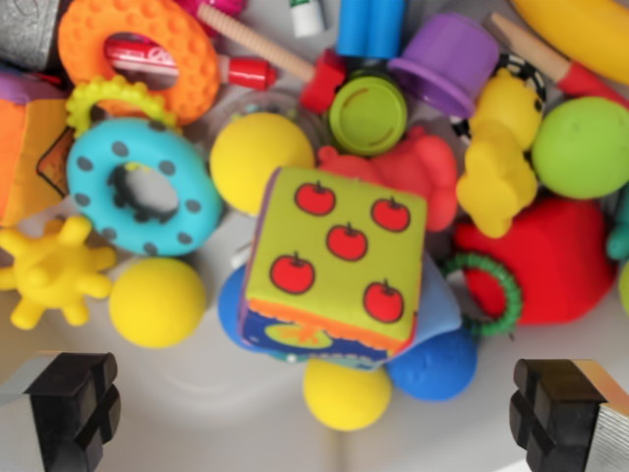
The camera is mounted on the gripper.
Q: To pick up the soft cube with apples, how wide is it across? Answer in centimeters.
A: 7.7 cm
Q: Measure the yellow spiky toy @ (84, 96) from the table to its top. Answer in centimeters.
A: 3.8 cm
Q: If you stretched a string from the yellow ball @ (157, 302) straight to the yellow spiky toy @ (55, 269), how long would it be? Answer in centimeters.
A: 6.4 cm
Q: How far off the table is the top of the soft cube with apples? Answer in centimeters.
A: 14.1 cm
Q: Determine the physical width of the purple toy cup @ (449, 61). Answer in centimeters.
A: 4.9 cm
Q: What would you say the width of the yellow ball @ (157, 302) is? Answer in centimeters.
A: 5.9 cm
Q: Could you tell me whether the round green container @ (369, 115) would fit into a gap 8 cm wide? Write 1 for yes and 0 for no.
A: 1
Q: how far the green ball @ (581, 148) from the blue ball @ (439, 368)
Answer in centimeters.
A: 15.3 cm
